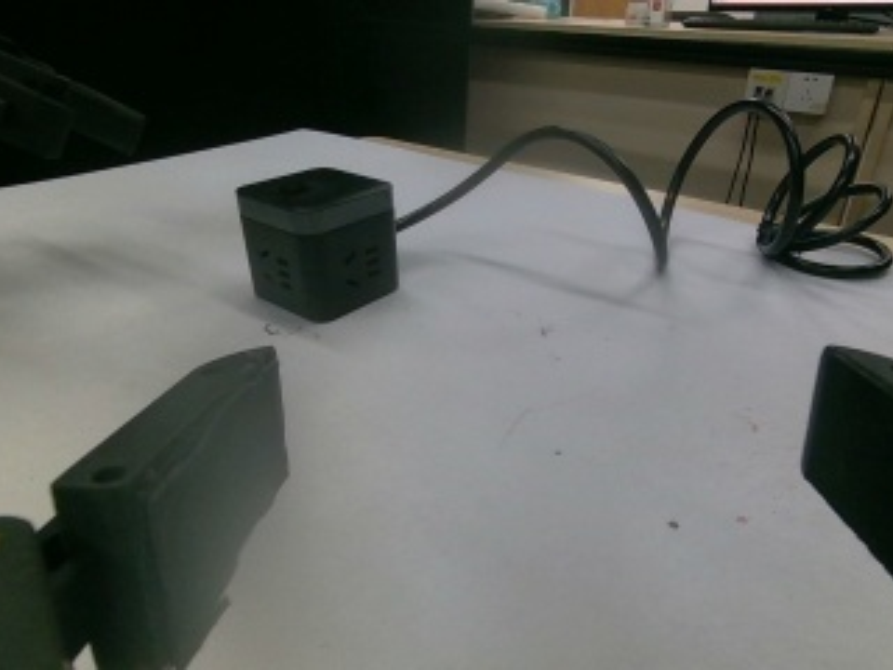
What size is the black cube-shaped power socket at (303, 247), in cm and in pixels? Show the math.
True size ≈ 7.2 cm
Opposite edges: (248, 258), (393, 231)
Size in pixels = √((393 − 248)² + (258 − 231)²) = 147 px
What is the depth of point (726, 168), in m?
1.43
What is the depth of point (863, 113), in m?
1.26
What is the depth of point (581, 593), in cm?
16.4
